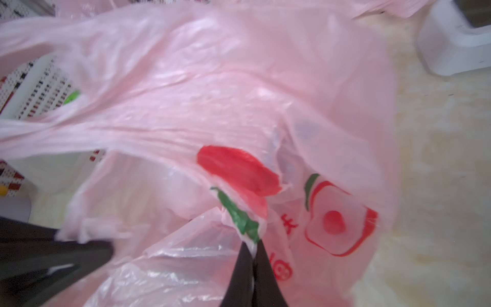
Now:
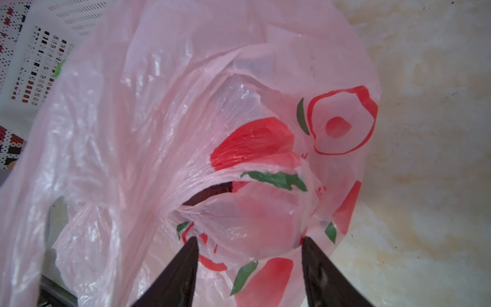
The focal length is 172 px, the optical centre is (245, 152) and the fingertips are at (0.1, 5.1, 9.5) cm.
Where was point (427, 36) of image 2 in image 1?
[431, 119]
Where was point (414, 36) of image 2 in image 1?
[420, 118]
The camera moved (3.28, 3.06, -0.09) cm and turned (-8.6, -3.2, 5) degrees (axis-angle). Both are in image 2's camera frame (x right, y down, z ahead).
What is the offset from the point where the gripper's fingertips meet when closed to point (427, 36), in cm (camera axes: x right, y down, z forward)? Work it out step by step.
Same point in image 1: (431, 119)
Lens distortion: small, but non-square pixels can throw off triangulation
Depth by eye ≈ 18.1 cm
Right of the camera ≈ 19.2 cm
Down from the camera ≈ -11.5 cm
Offset = (right, down, depth) - fingertips = (19.2, -11.5, 18.1) - (0.1, 5.1, 9.5) = (19.1, -16.6, 8.6) cm
Between the fingers? no
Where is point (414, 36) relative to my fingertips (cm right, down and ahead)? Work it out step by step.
Same point in image 1: (420, 118)
Lens distortion: small, but non-square pixels can throw off triangulation
Depth by eye ≈ 18.6 cm
Right of the camera ≈ 18.3 cm
Down from the camera ≈ -11.7 cm
Offset = (right, down, depth) - fingertips = (18.3, -11.7, 18.6) - (0.1, 5.1, 9.5) = (18.2, -16.8, 9.1) cm
Between the fingers? no
